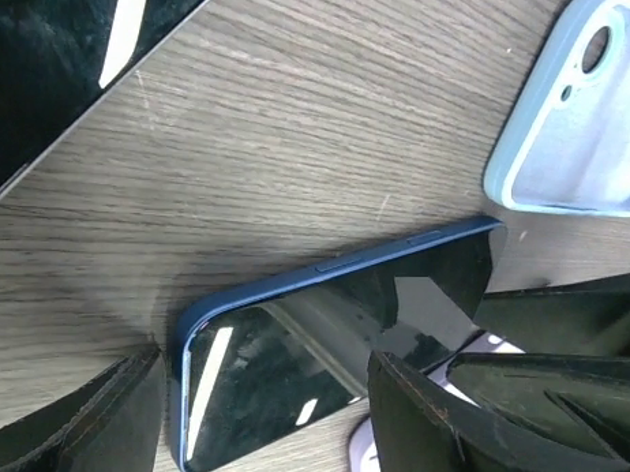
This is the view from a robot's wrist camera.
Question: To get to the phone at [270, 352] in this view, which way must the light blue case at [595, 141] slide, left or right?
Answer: left

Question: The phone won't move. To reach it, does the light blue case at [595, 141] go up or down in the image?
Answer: down

